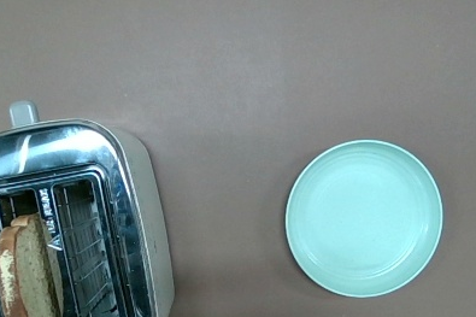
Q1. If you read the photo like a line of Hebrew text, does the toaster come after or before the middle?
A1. After.

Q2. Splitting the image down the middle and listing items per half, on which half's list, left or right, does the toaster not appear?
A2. Right.

